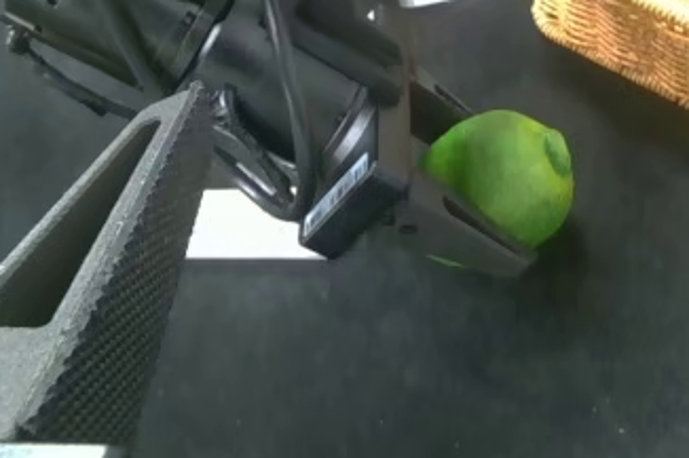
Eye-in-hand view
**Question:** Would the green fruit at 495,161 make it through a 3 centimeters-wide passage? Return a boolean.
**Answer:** False

